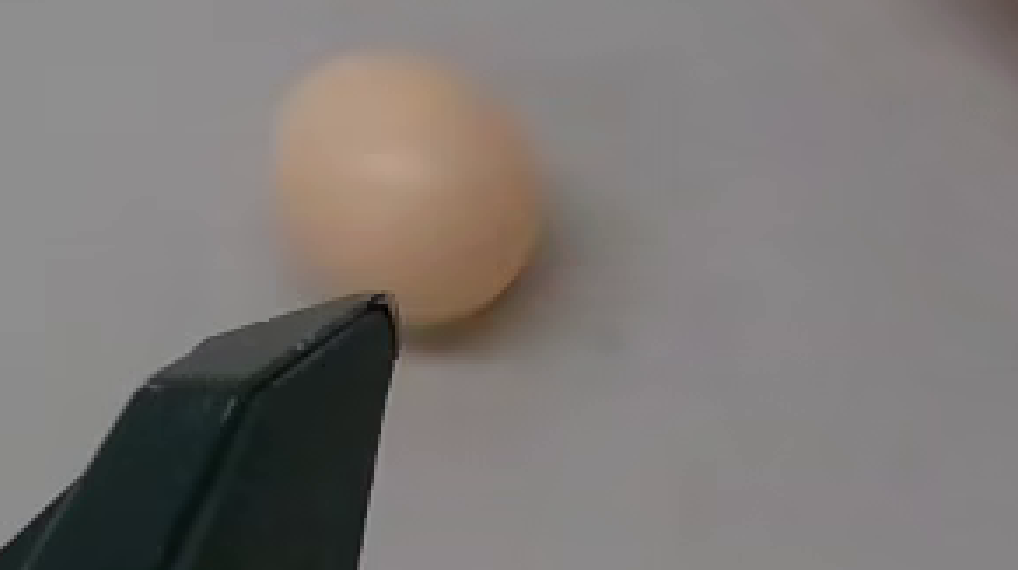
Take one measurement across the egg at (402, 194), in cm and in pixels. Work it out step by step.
Real span ≈ 4.0 cm
Edge pixels: (274, 194), (547, 194)
Span in the image = 547 - 274 = 273 px
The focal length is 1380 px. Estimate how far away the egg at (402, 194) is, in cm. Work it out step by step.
Depth = focal length × real span / span in the image = 1380 × 4.0 / 273 = 20.2 cm
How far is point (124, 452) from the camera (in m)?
0.071
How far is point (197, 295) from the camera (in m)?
0.222
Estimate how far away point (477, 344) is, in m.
0.212
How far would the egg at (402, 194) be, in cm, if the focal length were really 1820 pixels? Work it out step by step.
Depth = focal length × real span / span in the image = 1820 × 4.0 / 273 = 26.7 cm
